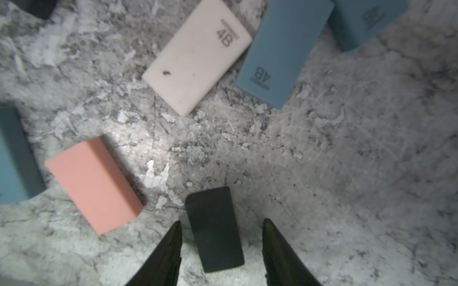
The physical length of the pink eraser located at column 93, row 182 comes to roughly 4.4 centimetres.
In camera coordinates, the white eraser located at column 198, row 54 has a depth of 6.9 centimetres.
The blue eraser located at column 279, row 54 lies at roughly 7.1 centimetres from the camera.
